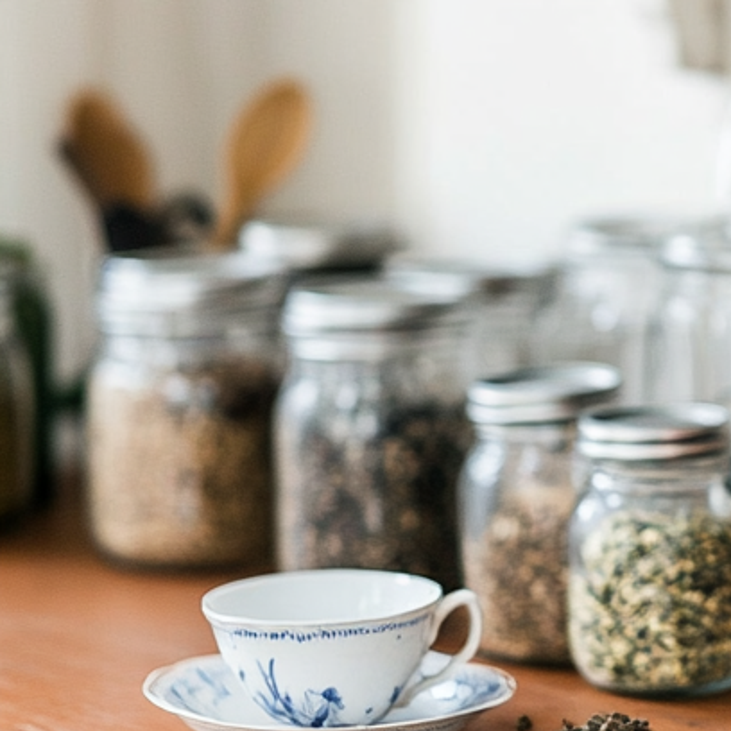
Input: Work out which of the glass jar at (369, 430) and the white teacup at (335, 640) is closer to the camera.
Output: the white teacup
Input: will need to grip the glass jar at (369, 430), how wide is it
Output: 9 cm
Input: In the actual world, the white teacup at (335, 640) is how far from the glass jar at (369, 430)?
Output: 27 cm
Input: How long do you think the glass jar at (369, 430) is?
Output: 14 cm
